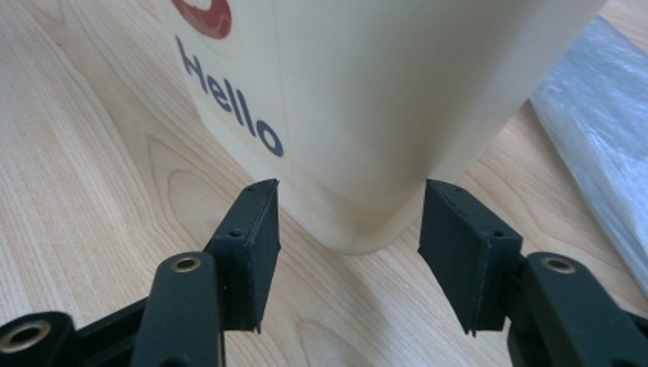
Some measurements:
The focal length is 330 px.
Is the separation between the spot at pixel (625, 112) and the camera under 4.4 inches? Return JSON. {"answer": false}
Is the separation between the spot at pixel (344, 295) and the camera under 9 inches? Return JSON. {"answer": true}
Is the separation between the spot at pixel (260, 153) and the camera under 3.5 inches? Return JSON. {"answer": false}
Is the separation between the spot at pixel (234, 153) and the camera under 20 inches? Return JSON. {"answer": true}
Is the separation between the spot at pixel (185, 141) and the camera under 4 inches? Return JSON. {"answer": false}
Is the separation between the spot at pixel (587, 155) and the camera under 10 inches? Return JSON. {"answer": true}
